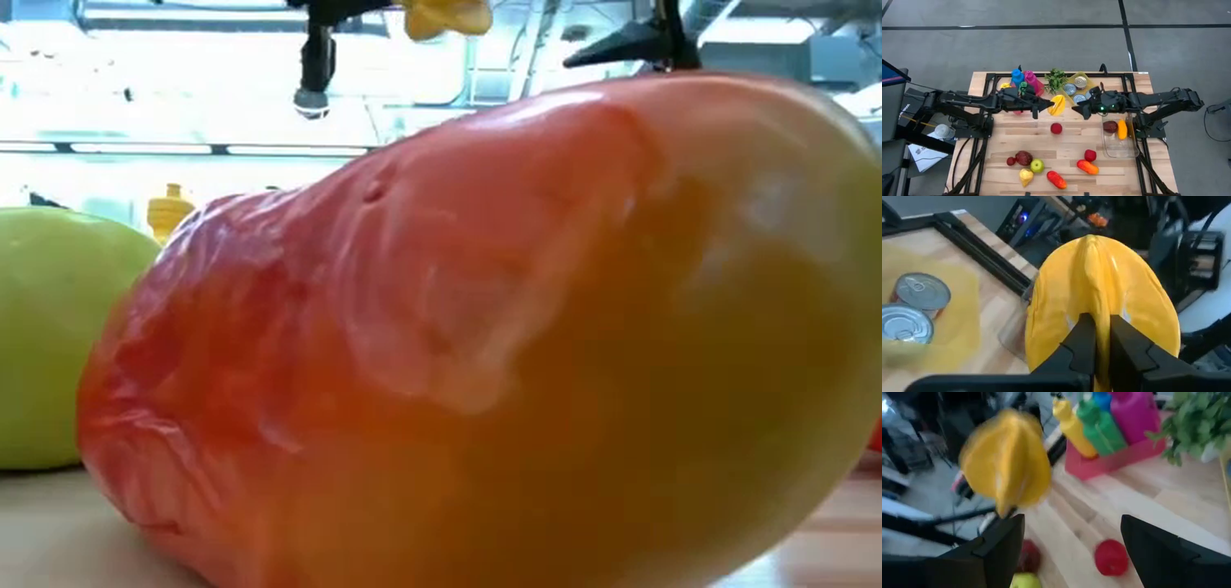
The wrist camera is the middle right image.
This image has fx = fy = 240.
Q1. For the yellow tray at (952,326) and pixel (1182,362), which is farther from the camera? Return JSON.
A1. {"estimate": "yellow tray at (952,326)"}

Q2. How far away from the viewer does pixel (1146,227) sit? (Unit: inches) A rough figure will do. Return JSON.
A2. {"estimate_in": 10}

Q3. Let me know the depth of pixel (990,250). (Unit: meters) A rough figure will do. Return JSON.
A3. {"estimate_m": 0.69}

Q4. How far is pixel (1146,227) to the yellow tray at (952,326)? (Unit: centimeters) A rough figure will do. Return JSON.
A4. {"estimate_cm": 38}

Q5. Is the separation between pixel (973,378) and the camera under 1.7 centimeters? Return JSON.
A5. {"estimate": false}

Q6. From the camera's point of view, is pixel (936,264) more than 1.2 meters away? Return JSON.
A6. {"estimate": false}

